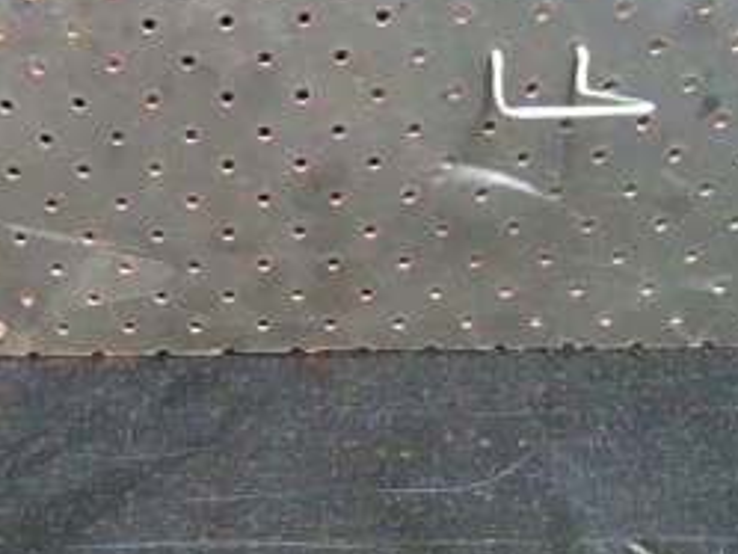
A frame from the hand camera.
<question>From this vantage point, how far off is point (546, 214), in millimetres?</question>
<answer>375 millimetres.</answer>
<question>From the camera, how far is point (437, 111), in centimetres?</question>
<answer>34.9 centimetres.</answer>
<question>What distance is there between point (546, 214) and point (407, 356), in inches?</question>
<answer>2.9 inches.</answer>
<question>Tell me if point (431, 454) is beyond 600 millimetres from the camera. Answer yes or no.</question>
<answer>No.</answer>
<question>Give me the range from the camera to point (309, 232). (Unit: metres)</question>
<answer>0.363 metres.</answer>
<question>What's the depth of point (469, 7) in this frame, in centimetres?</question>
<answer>33.4 centimetres.</answer>
